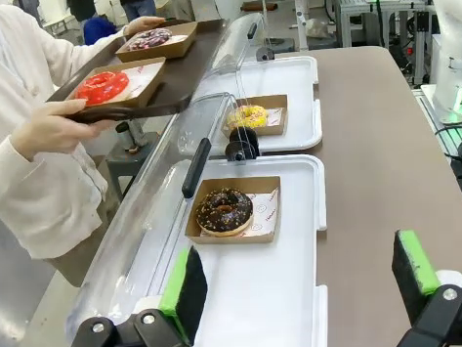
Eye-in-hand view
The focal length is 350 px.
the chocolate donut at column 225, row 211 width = 92 mm
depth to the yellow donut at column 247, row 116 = 782 mm
